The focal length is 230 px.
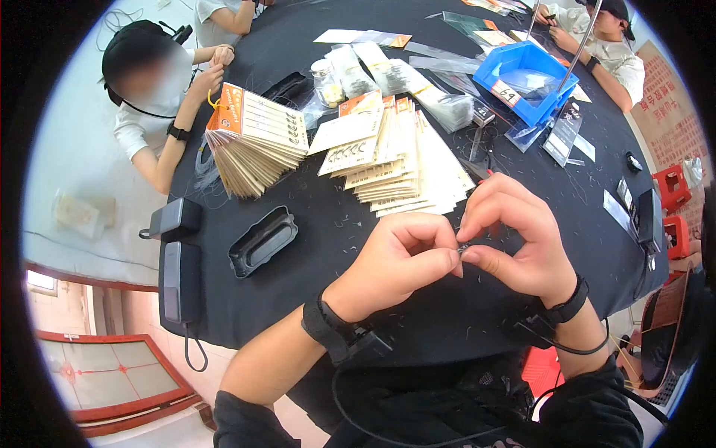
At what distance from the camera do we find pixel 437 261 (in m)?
0.15

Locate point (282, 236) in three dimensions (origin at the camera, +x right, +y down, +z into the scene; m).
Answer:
(-0.116, -0.004, 0.283)

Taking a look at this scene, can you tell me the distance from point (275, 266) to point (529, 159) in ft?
1.28

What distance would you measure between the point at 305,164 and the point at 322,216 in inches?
3.35

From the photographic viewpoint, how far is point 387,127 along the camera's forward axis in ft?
0.86

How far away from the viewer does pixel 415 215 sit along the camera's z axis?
7.13 inches

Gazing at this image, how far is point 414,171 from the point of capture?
238 millimetres

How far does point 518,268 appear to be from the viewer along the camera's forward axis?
0.16 metres

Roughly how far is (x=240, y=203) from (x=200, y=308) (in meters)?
0.18

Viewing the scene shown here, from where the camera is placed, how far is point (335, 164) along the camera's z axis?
255 mm

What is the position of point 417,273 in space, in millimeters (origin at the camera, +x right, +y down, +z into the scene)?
(32, 24, 159)

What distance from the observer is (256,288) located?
0.28m

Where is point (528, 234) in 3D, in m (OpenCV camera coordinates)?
(0.120, -0.003, 0.147)

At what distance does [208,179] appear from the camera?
32.5cm

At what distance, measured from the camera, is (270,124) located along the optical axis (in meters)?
0.24

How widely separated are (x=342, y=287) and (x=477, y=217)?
12.7 centimetres
